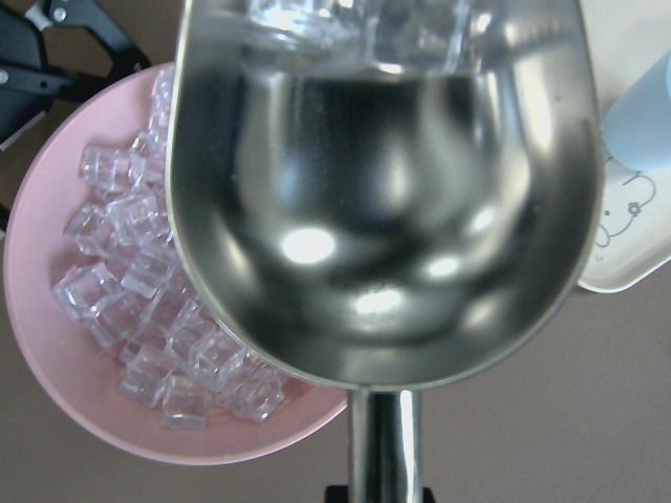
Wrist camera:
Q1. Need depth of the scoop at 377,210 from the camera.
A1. The scoop at 377,210 sits about 12.5 centimeters away.

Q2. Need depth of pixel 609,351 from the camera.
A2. Pixel 609,351 sits about 34.8 centimeters away.

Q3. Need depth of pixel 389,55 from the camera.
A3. Pixel 389,55 sits about 12.4 centimeters away.

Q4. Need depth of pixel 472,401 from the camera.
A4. Pixel 472,401 sits about 33.9 centimeters away.

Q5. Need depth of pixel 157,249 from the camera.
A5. Pixel 157,249 sits about 30.6 centimeters away.

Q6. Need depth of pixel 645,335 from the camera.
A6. Pixel 645,335 sits about 35.1 centimeters away.

